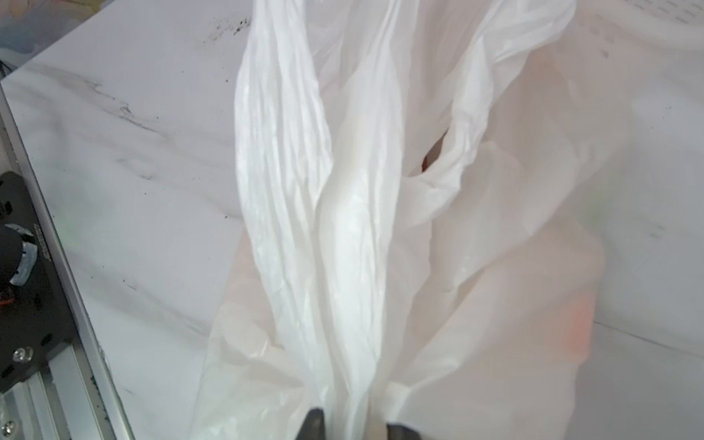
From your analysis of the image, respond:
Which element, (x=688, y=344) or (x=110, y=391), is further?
(x=110, y=391)

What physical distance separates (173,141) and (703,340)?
435mm

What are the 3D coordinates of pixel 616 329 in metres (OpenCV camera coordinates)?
(0.167, 0.065, 0.235)

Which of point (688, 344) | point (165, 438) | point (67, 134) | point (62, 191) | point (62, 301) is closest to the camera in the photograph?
point (688, 344)

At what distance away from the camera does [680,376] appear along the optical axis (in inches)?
8.69

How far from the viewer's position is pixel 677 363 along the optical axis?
0.732 ft

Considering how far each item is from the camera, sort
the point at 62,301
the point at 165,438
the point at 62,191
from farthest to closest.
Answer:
1. the point at 62,191
2. the point at 62,301
3. the point at 165,438

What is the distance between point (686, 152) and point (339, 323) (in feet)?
1.007

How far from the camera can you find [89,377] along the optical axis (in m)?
0.290

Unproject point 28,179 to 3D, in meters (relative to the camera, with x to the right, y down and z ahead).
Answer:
(-0.330, -0.039, 0.379)

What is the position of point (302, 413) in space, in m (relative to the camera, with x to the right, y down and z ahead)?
(-0.018, 0.065, 0.134)

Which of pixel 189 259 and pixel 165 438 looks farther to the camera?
pixel 189 259

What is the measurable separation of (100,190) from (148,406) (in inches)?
7.82

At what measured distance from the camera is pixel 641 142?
0.277 meters

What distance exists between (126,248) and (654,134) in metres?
0.437

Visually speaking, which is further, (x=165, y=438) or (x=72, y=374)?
(x=72, y=374)

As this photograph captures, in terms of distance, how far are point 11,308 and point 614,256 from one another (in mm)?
472

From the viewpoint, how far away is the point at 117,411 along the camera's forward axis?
27.6 cm

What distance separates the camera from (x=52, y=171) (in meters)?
0.377

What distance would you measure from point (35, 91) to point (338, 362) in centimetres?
52.1

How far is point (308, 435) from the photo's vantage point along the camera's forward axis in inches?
3.16

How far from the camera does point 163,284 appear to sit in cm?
30.7

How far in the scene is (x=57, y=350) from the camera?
300mm
